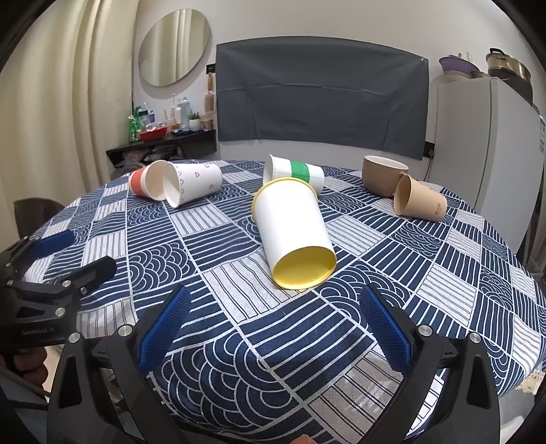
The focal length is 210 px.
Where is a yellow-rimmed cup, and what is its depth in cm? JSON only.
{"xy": [298, 248], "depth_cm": 14.8}
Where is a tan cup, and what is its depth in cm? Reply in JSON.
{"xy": [416, 199], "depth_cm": 26.8}
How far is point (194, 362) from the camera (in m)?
0.111
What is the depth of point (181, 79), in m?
0.956
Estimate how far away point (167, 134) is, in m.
1.021
